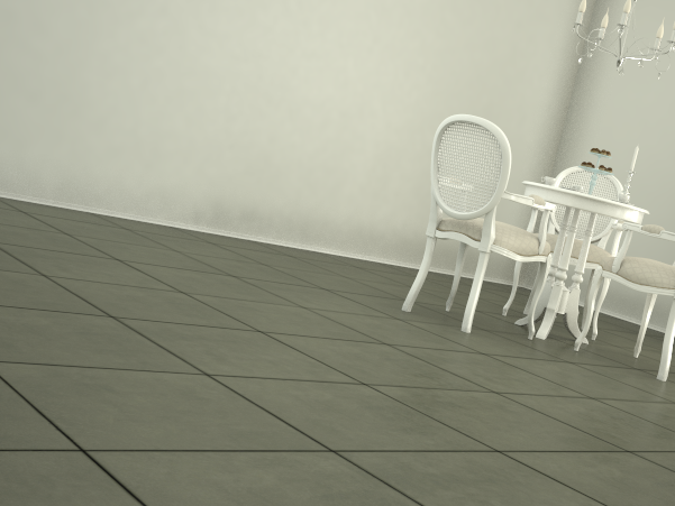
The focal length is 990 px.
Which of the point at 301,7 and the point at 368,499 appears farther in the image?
the point at 301,7

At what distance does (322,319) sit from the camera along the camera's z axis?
4.26 m

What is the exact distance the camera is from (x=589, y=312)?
523 centimetres

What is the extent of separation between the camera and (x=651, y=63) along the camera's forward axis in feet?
26.8

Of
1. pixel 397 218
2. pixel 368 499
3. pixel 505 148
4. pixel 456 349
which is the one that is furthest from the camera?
pixel 397 218

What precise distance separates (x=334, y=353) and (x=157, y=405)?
1.24 m

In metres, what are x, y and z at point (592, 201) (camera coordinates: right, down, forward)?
(1.37, -0.28, 5.26)

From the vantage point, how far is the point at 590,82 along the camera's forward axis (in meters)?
8.66

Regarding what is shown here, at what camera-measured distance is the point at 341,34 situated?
23.5 feet

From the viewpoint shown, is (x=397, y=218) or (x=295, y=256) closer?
(x=295, y=256)

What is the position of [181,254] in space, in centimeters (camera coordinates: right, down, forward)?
(-82, 0, 532)

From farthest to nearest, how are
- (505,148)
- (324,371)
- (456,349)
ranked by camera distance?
(505,148)
(456,349)
(324,371)

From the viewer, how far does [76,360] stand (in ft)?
8.53

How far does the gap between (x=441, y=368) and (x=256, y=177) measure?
3.52 meters

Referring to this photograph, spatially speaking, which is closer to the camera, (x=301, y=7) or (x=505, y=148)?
(x=505, y=148)

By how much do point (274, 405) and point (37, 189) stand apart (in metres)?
3.92

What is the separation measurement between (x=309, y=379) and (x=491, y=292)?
15.6 ft

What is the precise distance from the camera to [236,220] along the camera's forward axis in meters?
6.98

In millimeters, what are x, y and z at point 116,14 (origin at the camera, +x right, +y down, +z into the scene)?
(-1356, -1471, 6139)

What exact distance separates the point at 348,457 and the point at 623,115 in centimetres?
671

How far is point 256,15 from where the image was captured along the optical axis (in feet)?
22.1

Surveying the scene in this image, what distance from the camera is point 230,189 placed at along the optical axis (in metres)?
6.90

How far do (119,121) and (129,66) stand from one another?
35cm
